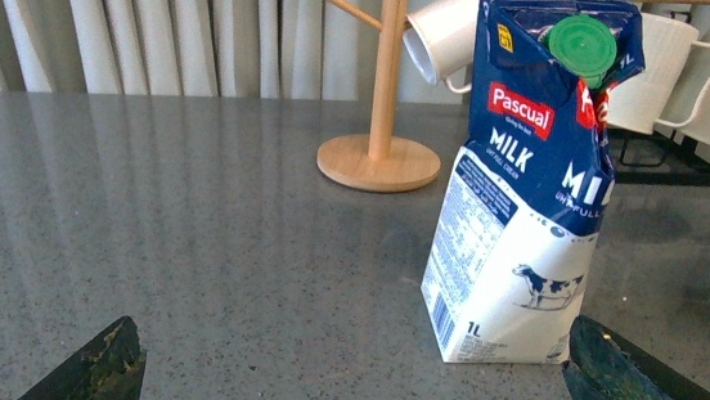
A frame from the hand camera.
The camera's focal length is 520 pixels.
Question: Horizontally speaking, is the wooden mug tree at x=383, y=43 right of the tool tip?
a: Yes b: No
Answer: a: Yes

Question: Would a 300 millimeters advance of the TCP along its approach vector fall short of the wooden mug tree at x=383, y=43?
a: Yes b: No
Answer: a: Yes

